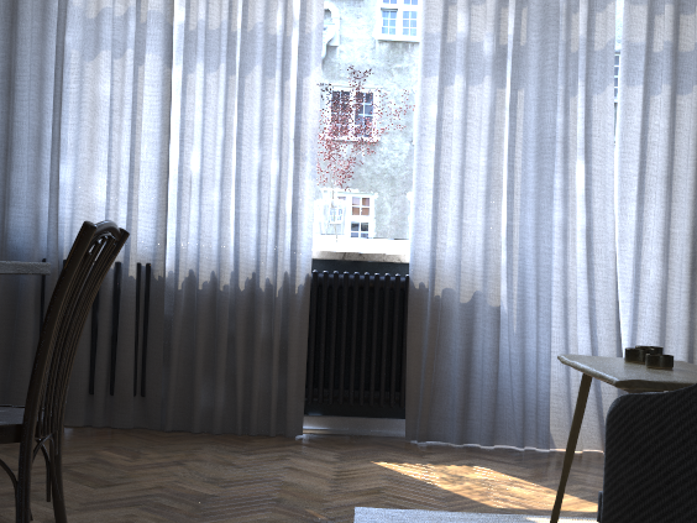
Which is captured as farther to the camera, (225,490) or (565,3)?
(565,3)

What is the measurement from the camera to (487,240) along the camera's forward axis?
4.82 meters

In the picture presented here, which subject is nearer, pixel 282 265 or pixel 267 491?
pixel 267 491

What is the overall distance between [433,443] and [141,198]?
169 centimetres

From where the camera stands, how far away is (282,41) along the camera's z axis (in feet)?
16.0

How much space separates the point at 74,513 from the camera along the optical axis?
3.17 metres

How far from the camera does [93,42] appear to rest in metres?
4.88

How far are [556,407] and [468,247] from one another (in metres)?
0.80

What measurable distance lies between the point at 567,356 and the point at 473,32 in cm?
238

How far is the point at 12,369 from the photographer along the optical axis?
4873 mm

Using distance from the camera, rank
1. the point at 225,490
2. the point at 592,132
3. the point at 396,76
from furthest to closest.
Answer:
1. the point at 396,76
2. the point at 592,132
3. the point at 225,490

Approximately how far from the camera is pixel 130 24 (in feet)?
16.2

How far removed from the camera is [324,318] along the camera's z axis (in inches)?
192

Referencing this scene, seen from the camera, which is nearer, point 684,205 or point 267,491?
point 267,491

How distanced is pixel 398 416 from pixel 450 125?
4.39ft

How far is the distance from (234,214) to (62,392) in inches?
100

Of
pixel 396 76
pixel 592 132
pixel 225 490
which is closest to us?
pixel 225 490

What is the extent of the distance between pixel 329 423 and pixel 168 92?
1.65 metres

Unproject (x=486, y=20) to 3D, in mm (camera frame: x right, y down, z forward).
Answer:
(608, -1060, 4865)

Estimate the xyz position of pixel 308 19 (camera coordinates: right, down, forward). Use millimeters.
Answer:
(-175, -1057, 4844)

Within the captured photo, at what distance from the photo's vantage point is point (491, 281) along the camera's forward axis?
15.7 ft

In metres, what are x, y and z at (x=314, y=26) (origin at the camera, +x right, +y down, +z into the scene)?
(-0.15, -1.03, 4.87)

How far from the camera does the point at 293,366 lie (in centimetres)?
482
